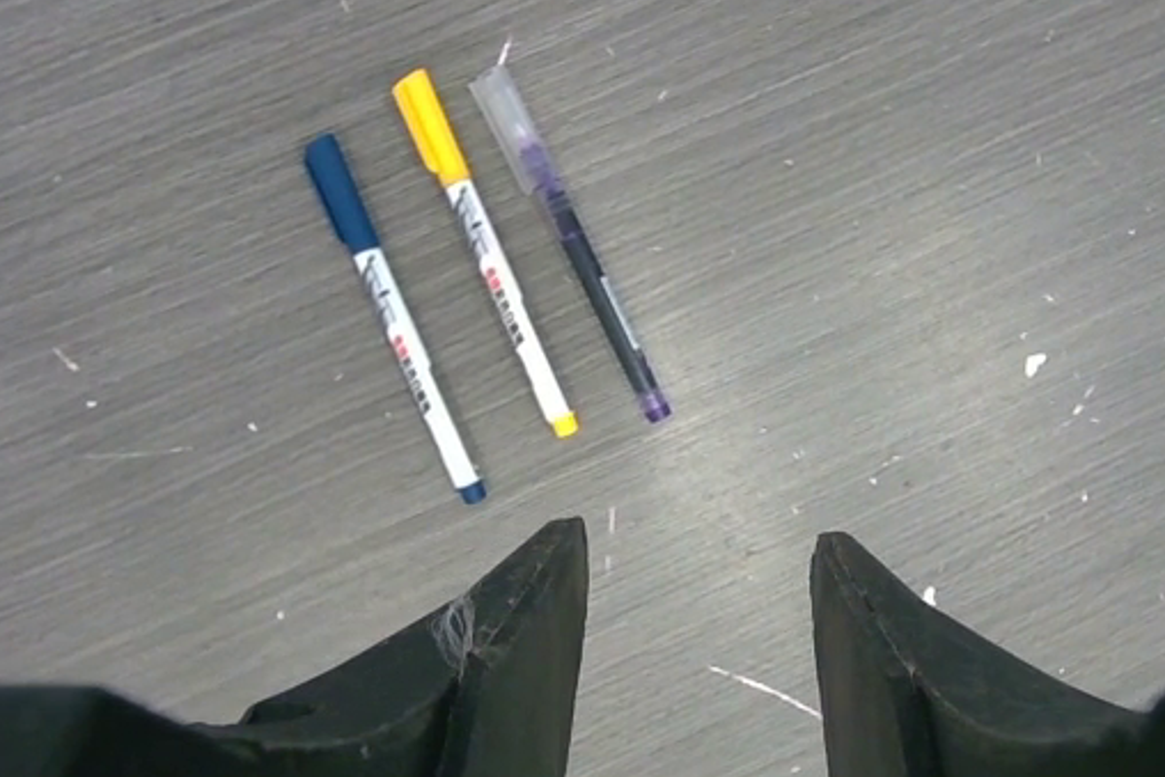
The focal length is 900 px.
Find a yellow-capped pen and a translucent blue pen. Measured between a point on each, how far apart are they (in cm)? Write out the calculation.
Yellow-capped pen: at (418, 104), depth ≈ 31.3 cm
Translucent blue pen: at (496, 92), depth ≈ 32.0 cm
Gap across the image ≈ 2.7 cm
Depth gap = 32.0 − 31.3 = 0.7 cm
Total distance = √(gap across the image² + depth gap²) = √(2.7² + 0.7²) = 2.8 cm
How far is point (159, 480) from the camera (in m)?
0.329
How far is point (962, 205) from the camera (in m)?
0.357
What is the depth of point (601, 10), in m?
0.328
